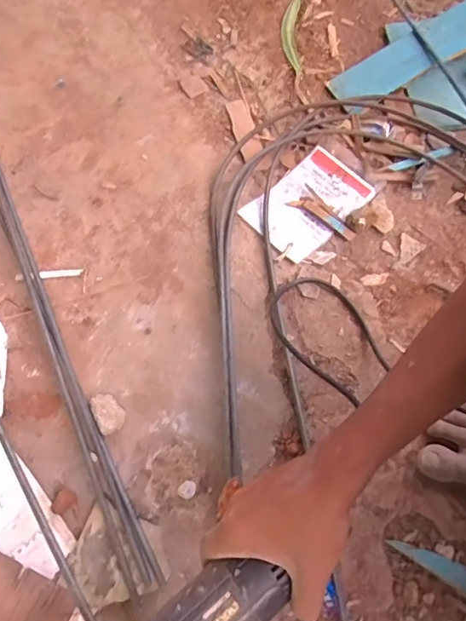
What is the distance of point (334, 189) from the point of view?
670mm

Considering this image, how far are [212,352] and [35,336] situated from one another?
0.221m

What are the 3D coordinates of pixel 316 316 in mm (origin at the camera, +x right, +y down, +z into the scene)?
(103, 7, 600)

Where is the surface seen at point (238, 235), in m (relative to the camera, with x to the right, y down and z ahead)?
(0.008, -0.099, 0.638)

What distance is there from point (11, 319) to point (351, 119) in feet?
1.776

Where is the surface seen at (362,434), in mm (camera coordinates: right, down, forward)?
(91, 86, 351)

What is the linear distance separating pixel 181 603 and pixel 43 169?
572 millimetres

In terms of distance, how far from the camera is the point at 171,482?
54.4cm

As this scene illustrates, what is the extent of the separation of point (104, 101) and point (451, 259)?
0.552 metres

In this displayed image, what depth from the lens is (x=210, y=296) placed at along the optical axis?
0.615 metres

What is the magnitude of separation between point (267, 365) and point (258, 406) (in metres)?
0.048

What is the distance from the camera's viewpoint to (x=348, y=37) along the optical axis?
0.762 metres

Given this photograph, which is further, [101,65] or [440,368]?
[101,65]

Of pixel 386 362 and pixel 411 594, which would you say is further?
pixel 386 362

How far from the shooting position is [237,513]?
376 millimetres

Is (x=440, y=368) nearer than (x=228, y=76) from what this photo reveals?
Yes

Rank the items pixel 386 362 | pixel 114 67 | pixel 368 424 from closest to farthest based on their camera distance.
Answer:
1. pixel 368 424
2. pixel 386 362
3. pixel 114 67

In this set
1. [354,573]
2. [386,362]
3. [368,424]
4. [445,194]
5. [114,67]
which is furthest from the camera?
[114,67]

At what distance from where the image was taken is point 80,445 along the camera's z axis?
0.557m

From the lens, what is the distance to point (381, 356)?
581mm

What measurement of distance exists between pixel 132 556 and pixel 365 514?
0.784 ft

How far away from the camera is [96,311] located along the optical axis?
0.618 m

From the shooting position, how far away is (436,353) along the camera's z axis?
35.4 centimetres
